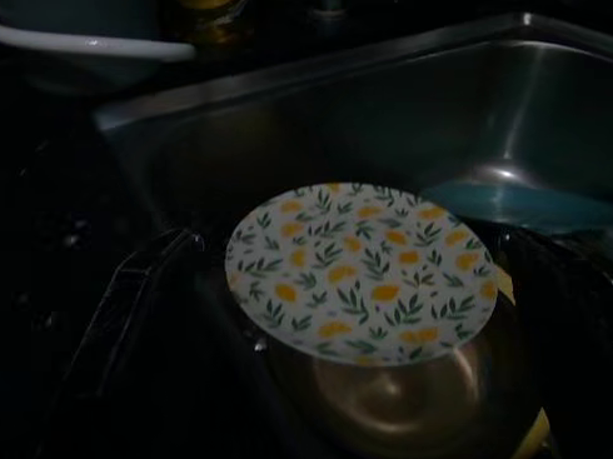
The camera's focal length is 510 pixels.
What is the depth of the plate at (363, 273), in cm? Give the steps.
Actual size ~ 18.7 cm
Edge pixels: (227, 273), (494, 273)
Size in pixels = 494 - 227 = 267 px
Distance = focal length * actual size / size in pixels = 510 * 18.7 / 267 = 35.7 cm
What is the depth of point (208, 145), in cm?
42.3
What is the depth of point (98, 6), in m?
0.348
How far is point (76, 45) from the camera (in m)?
0.332
